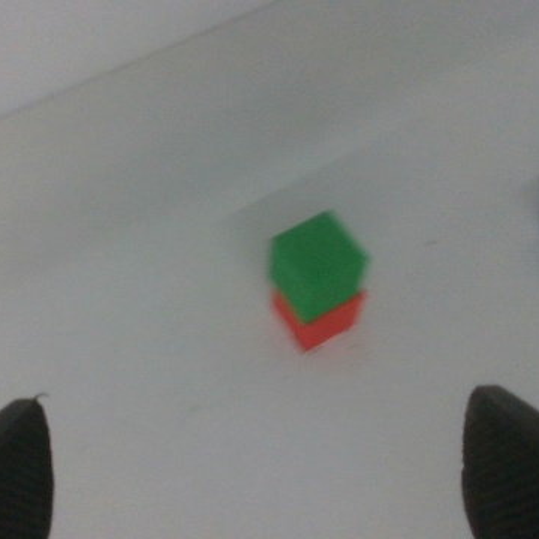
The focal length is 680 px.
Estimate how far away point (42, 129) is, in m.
0.676
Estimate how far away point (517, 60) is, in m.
0.718
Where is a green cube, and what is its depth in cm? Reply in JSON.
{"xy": [318, 259], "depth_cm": 46.1}
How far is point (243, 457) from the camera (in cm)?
49.5
